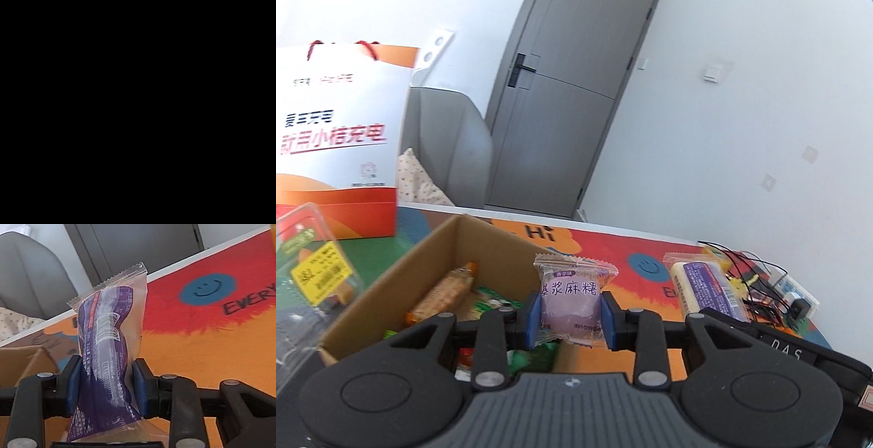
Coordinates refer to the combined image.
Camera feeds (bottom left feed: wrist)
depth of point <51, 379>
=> about 10.2 centimeters
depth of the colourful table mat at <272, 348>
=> about 30.6 centimeters
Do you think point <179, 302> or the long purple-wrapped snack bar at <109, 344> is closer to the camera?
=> the long purple-wrapped snack bar at <109, 344>
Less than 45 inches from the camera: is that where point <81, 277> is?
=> no
